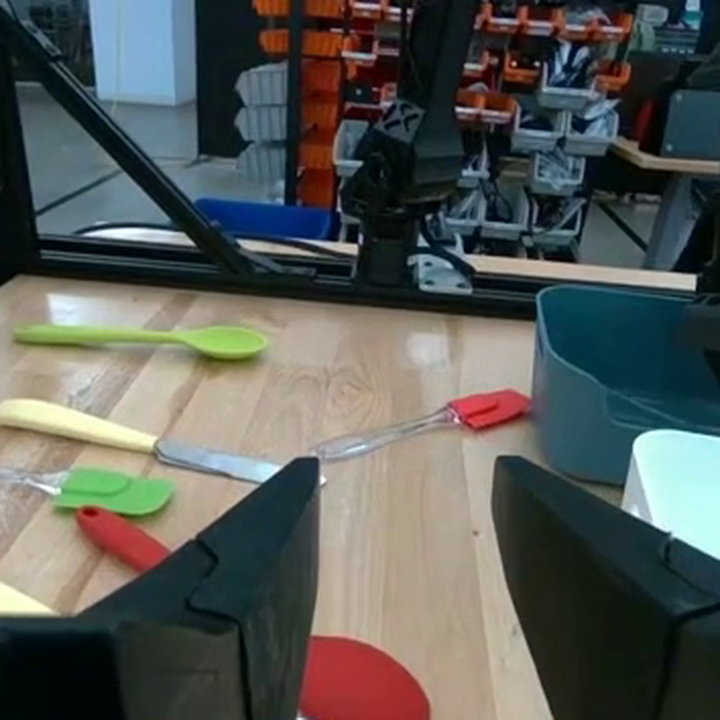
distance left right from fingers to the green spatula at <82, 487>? Left: 6.1in.
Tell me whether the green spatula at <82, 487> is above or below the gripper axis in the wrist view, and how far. Down: 5.3in.
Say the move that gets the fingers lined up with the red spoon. Left: 0.1in / down: 6.4in.
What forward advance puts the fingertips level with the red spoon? 4.2in.
